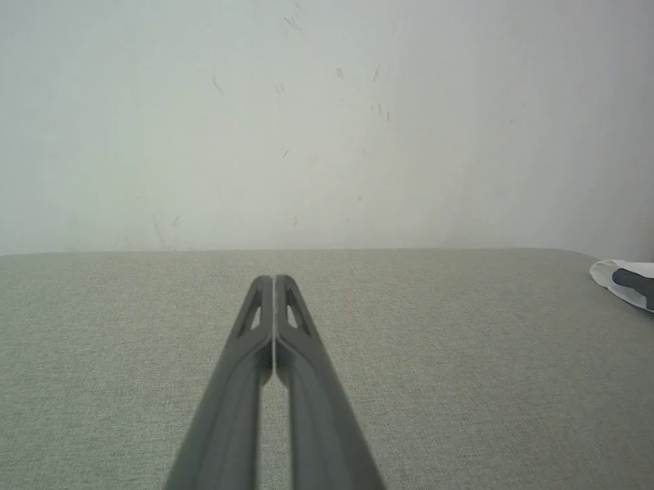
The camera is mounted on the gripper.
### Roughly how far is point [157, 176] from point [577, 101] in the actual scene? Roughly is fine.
32 inches

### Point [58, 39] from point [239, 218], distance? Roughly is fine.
15 inches

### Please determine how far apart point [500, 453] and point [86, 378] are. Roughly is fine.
12 inches

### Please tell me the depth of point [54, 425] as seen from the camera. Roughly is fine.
8 inches

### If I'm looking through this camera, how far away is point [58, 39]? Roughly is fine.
17 inches

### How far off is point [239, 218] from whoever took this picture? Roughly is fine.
25 inches

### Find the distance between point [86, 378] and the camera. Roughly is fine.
10 inches

